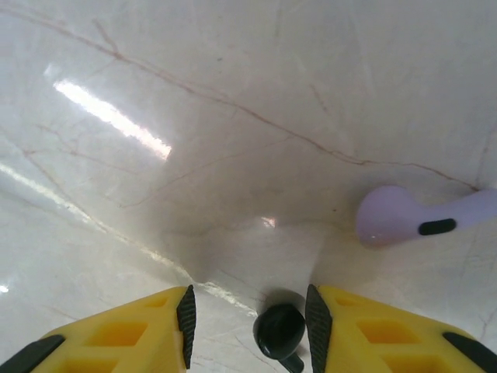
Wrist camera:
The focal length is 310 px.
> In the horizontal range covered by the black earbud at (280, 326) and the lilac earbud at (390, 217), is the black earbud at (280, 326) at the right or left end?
left
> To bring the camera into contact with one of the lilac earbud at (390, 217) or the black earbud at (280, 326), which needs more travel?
the black earbud
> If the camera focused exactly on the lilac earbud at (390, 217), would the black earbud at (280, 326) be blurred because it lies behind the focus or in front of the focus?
behind the focus
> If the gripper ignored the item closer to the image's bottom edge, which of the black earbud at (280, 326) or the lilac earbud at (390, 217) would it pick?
the lilac earbud
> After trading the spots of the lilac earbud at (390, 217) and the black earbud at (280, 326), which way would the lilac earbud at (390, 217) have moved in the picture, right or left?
left
